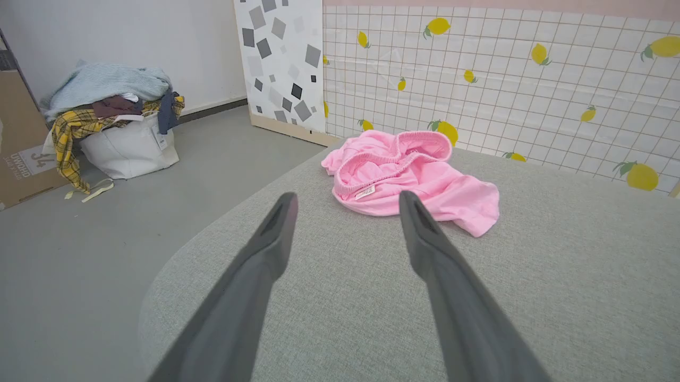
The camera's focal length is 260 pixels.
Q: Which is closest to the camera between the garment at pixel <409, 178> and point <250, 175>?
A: the garment at pixel <409, 178>
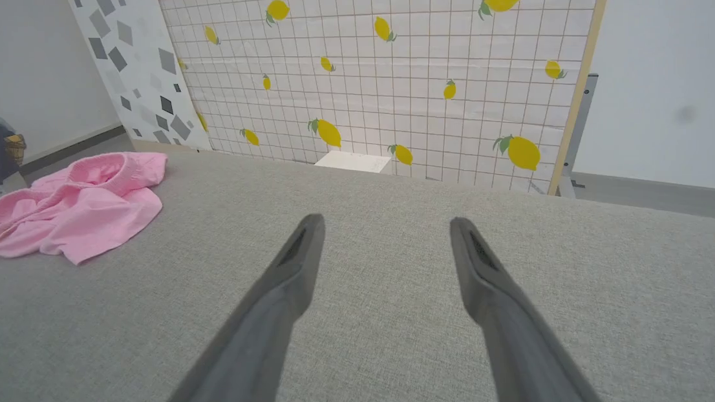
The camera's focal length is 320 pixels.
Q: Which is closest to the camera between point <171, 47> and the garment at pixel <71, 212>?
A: the garment at pixel <71, 212>
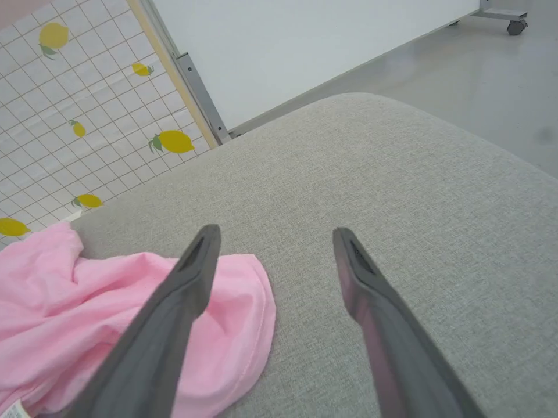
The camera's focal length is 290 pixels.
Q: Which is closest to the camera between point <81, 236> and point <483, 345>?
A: point <483, 345>
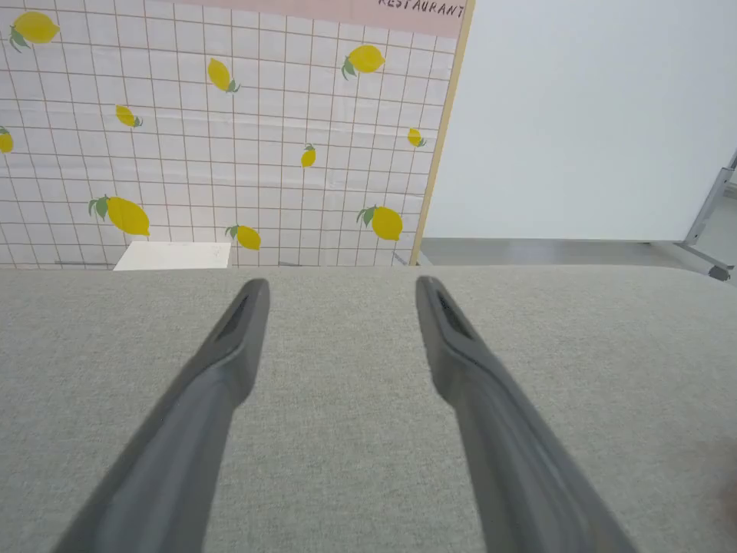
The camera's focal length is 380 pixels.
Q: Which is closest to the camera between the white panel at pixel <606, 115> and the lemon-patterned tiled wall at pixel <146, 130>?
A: the lemon-patterned tiled wall
